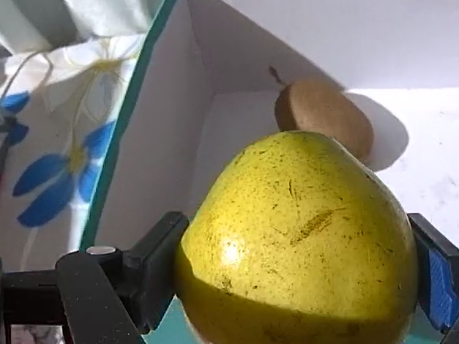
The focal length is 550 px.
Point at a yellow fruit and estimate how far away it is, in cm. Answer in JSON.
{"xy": [296, 257], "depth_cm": 10.2}
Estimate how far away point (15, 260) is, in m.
0.32
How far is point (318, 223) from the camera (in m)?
0.10
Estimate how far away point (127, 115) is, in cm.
25.7
